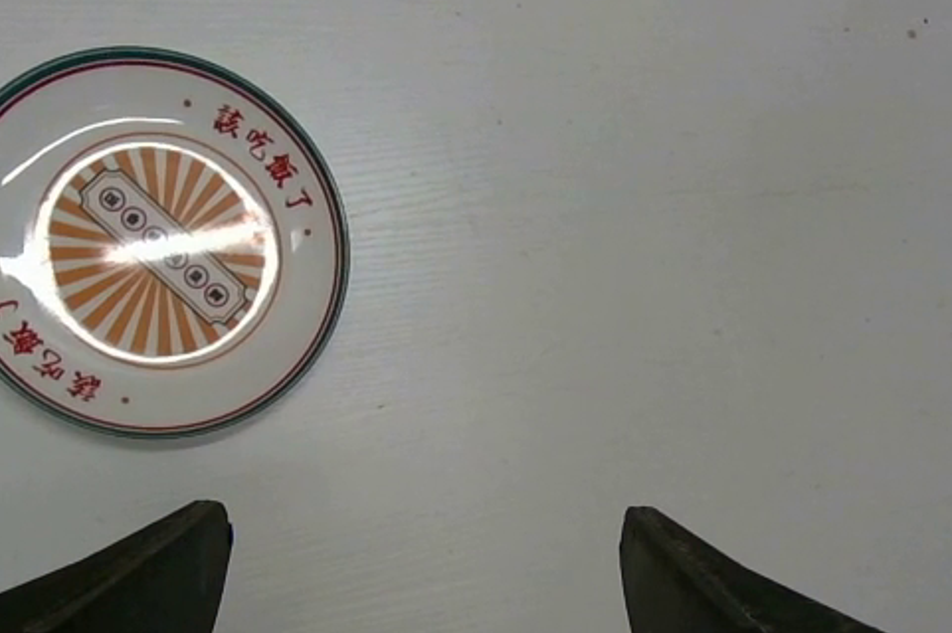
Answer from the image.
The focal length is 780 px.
**Question:** For the orange-patterned plate near [143, 238], what's the left/right correction for the gripper? No need to be exact.
**Answer:** 14 centimetres to the left

